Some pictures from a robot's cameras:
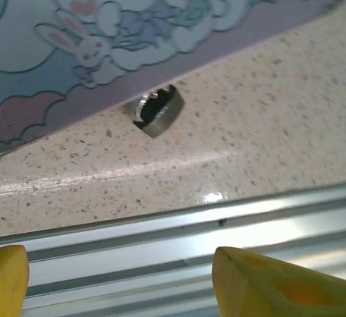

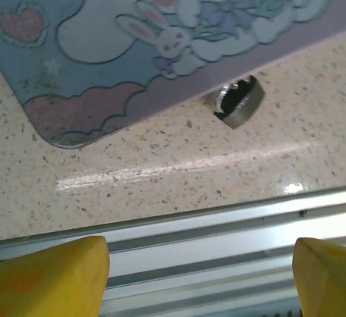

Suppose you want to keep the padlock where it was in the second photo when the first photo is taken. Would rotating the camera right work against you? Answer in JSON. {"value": "yes"}
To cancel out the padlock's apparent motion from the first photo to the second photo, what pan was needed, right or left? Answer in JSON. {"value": "right"}
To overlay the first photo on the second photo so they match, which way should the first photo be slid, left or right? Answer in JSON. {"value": "right"}
